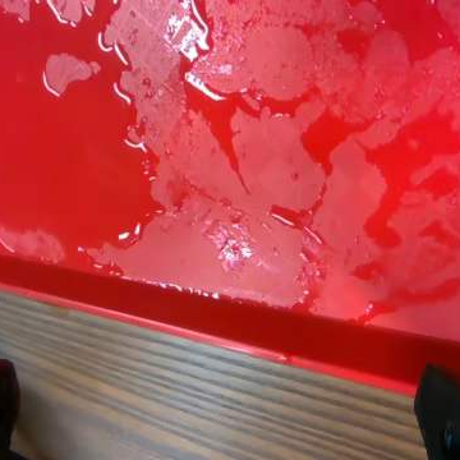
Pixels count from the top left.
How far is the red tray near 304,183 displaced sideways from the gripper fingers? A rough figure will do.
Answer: 0.03 meters right
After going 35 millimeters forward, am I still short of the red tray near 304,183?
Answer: yes
